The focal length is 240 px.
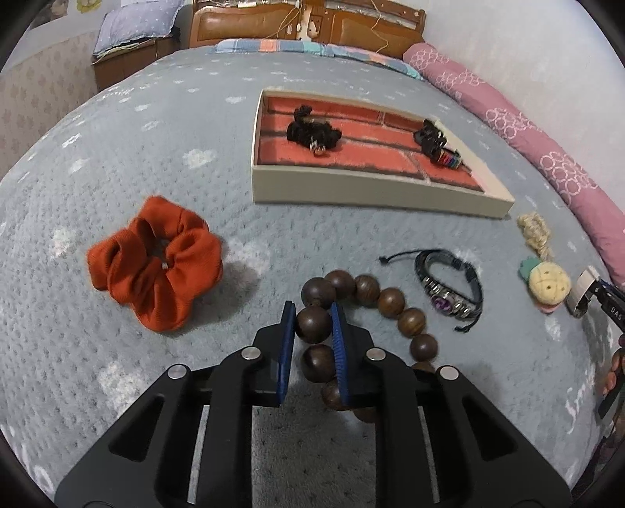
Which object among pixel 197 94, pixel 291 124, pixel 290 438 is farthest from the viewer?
pixel 197 94

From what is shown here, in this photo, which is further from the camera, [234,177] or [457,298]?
[234,177]

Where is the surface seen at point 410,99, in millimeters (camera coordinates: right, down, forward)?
(304, -464, 604)

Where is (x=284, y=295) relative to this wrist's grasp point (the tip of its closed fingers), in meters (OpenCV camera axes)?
(-0.018, -0.005, 0.020)

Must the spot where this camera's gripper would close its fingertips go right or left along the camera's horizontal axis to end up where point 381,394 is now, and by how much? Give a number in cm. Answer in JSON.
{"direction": "right", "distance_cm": 2.0}

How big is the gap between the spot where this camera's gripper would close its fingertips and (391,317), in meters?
0.057

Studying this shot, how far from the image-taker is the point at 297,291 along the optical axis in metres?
0.154

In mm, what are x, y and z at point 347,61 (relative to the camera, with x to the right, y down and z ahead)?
(189, -1020, 1016)

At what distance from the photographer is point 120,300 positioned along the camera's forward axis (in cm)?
9.7

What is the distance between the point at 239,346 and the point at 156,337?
0.174ft

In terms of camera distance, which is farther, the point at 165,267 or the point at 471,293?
the point at 471,293

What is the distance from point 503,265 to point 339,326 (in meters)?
0.226

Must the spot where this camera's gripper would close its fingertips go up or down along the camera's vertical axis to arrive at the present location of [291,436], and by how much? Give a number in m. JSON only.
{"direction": "down", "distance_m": 0.063}

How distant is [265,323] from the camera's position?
0.450ft

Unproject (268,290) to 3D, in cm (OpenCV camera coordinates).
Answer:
(-2.8, 2.6, 15.1)

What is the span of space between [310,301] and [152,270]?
0.303 feet

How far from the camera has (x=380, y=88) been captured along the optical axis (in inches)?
24.68

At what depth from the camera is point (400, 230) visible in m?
0.205

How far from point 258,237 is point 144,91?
0.613 m

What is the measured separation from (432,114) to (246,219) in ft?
2.032

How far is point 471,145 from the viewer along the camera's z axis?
16.93 inches

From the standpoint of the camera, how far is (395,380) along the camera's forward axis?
0.203ft

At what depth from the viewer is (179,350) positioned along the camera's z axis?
0.379ft

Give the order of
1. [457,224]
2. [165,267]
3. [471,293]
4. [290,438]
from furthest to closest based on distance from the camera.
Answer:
[457,224], [471,293], [165,267], [290,438]

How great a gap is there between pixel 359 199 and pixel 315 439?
18.5cm

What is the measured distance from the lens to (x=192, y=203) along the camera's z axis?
188mm

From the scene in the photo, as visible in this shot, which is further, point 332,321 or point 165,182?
point 165,182
